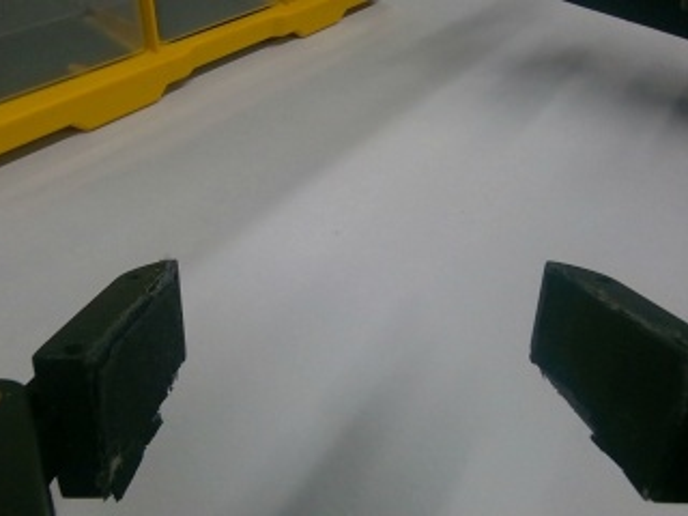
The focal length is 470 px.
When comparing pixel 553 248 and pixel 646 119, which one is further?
pixel 646 119

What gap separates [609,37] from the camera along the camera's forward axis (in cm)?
46.1

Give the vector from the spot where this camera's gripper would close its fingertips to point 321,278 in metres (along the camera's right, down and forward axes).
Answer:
(-0.014, 0.002, 0.101)

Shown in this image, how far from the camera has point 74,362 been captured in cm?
5.9

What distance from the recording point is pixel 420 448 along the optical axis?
17.0 cm

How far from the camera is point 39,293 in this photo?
0.19 m

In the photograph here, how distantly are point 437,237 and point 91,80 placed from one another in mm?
207

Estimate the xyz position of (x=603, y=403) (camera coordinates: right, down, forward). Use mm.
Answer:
(43, 24, 79)

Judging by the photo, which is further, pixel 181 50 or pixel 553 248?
pixel 181 50

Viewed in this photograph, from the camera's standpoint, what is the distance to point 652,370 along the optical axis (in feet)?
0.23

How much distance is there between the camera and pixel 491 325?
8.35 inches

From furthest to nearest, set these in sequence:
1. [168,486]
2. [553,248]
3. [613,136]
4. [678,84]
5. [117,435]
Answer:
1. [678,84]
2. [613,136]
3. [553,248]
4. [168,486]
5. [117,435]

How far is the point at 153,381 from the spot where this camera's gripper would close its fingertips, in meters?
0.05

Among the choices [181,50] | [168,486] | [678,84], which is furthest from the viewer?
[678,84]

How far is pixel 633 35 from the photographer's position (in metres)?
0.47

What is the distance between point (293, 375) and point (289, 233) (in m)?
0.08

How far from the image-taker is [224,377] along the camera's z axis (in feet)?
0.58

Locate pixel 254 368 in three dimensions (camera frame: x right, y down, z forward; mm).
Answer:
(-35, 43, 180)

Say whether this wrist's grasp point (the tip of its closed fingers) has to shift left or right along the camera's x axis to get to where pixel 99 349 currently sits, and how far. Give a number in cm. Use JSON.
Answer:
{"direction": "left", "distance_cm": 3.7}

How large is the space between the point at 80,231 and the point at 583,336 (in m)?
0.21

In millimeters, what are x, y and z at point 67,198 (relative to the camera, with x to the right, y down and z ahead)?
(-136, -29, 222)

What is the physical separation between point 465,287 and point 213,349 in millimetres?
119

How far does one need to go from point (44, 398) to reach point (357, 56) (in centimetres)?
35.4

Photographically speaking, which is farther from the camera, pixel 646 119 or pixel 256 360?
pixel 646 119

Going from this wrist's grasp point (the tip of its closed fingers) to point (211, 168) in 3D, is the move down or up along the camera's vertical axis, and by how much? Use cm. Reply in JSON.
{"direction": "up", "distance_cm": 5.6}

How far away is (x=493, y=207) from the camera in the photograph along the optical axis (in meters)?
0.27

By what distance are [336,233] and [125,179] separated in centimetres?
11.4
